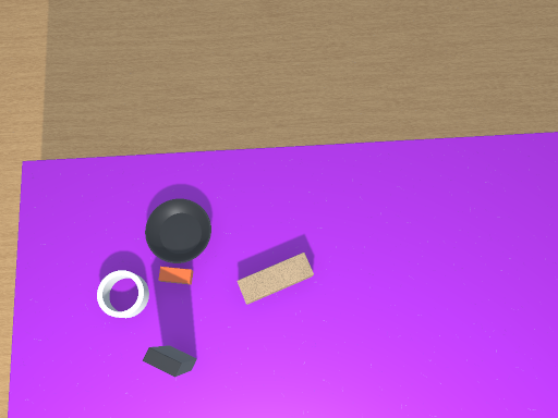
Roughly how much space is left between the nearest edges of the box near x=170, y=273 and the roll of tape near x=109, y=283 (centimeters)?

About 3 centimeters

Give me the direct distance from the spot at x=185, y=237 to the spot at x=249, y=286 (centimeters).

About 19 centimeters

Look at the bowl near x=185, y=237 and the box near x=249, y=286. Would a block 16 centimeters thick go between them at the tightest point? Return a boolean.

False

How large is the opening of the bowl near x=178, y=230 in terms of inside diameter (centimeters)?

About 14 centimeters

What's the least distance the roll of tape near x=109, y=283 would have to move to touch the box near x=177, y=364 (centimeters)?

About 10 centimeters

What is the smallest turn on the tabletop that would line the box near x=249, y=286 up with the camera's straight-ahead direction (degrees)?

About 65°

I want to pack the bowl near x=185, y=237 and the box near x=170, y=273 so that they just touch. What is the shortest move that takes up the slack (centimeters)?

About 1 centimeter

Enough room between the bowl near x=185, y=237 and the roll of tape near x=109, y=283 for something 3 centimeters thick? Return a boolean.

True

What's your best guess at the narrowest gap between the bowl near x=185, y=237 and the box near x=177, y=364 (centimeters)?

About 17 centimeters

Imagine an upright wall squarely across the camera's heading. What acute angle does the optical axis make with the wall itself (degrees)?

About 14°

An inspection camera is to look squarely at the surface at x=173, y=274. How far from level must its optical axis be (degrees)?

About 89°

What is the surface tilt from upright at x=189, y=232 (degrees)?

About 90°

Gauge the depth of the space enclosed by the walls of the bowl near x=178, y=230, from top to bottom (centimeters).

About 3 centimeters

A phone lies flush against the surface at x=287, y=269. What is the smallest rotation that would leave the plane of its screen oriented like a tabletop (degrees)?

About 0°

